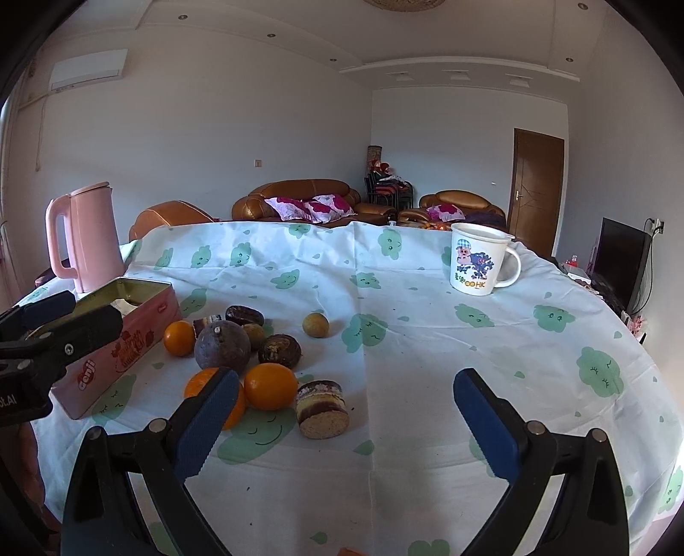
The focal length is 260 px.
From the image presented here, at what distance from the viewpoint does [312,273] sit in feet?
1.338

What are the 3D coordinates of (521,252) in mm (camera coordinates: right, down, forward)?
(331, -79, 408)

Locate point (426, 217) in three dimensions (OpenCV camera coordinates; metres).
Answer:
(1.095, -1.052, 3.331)

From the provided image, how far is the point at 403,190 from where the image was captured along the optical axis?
13.040 ft

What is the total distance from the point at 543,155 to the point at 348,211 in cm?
325.6

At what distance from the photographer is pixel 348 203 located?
3.355 metres

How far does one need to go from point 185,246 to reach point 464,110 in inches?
181.35

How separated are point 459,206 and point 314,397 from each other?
395.1 centimetres

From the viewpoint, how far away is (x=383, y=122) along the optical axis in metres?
4.060

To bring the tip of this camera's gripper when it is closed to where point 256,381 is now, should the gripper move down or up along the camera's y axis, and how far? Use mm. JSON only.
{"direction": "down", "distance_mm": 24}

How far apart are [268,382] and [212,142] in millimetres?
2914

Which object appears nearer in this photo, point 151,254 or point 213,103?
point 151,254

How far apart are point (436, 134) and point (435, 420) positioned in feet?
15.350

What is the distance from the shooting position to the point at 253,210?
2481 mm

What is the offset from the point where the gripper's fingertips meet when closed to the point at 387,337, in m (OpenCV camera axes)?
(0.041, 0.007, 0.135)

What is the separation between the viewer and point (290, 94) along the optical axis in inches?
104.87

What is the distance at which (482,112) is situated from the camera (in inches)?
120.08

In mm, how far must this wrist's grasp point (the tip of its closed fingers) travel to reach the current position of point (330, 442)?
67

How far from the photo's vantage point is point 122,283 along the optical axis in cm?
29.4

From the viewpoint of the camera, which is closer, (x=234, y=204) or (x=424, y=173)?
(x=234, y=204)

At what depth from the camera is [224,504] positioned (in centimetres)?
10.4

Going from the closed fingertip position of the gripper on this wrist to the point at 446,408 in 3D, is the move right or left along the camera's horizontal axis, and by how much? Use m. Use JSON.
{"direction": "right", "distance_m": 0.077}

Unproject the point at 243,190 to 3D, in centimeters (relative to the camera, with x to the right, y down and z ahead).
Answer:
(-116.6, -119.7, 267.3)

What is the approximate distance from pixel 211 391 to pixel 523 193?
4510mm

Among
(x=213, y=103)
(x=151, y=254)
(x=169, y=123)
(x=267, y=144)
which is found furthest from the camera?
(x=267, y=144)

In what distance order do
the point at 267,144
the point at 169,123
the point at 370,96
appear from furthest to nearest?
the point at 370,96, the point at 267,144, the point at 169,123
